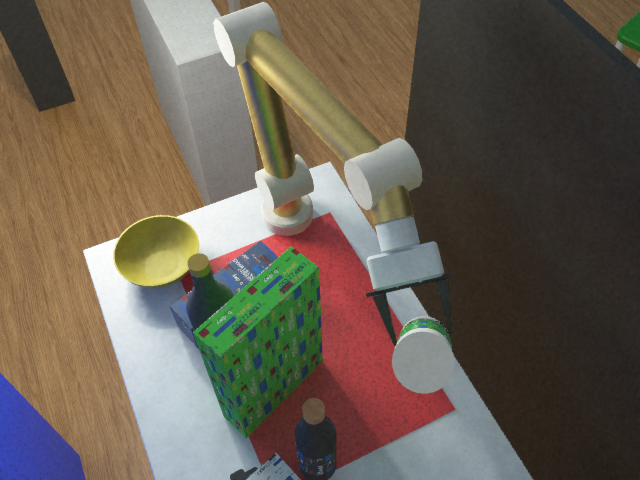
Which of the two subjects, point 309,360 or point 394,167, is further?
point 309,360

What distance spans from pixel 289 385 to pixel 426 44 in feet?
2.230

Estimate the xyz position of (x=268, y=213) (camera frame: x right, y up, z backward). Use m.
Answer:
(-0.102, 0.052, -1.332)

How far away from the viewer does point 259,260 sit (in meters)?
1.222

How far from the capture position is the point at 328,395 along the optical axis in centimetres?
114.5

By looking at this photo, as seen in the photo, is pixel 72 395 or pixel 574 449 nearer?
pixel 574 449

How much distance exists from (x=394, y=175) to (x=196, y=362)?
1.648 ft

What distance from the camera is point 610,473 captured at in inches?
47.92

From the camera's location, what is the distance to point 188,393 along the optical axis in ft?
3.787

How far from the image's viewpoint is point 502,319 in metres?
1.399

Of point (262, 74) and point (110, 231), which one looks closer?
point (262, 74)

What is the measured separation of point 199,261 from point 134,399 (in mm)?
348

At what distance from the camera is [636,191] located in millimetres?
891

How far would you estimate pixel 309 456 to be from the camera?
0.961 m

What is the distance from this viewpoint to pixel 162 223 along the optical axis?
1.319 m

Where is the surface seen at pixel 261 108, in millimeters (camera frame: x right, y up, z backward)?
(-100, 225, -1153)

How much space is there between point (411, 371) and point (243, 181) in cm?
159.9
